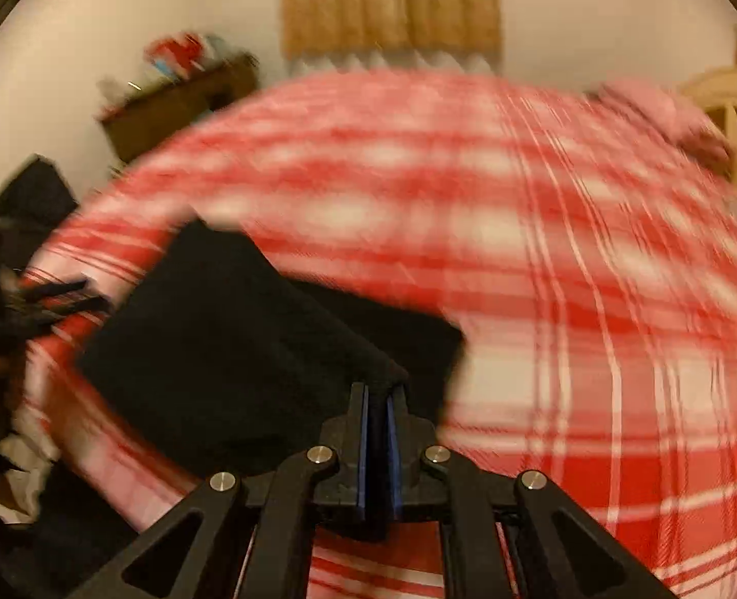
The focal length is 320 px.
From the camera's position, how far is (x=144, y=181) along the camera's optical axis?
0.499m

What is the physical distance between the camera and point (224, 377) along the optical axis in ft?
0.558

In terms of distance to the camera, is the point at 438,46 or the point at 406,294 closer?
the point at 406,294

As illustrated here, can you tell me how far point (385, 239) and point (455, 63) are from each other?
210.0cm

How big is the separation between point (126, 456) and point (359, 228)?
295 mm

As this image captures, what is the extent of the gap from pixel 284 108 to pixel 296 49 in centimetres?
165.7

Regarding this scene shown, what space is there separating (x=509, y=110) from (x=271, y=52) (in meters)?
2.205

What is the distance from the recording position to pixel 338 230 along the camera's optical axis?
0.313 m

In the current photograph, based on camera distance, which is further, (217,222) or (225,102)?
(225,102)

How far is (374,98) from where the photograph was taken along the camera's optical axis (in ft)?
2.338

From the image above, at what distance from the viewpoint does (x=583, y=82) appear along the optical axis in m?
1.328

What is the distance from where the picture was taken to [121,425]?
0.574 feet

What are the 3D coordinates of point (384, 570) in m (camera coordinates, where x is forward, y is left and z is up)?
(0.117, -0.008, -0.139)

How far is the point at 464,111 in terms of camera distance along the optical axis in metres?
0.590

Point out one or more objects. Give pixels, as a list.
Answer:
- pants (226, 346)

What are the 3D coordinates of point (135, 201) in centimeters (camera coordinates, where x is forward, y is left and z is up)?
(44.4, 43.1, 18.5)

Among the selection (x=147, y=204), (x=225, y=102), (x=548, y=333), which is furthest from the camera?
(x=225, y=102)

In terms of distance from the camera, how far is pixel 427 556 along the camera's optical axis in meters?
0.118
